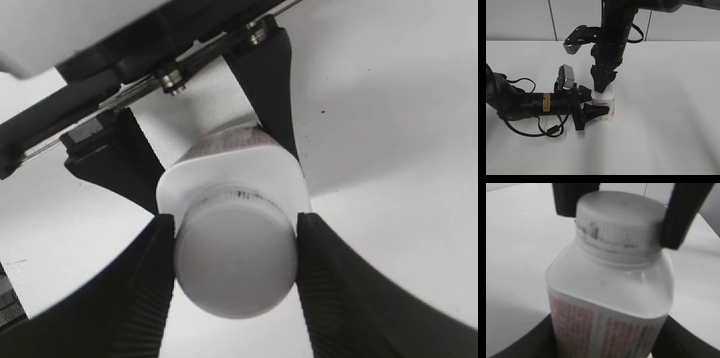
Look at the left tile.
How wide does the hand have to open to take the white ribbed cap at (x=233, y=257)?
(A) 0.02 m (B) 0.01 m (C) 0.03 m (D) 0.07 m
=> C
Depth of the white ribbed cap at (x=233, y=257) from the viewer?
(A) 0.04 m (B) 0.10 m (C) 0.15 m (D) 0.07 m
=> B
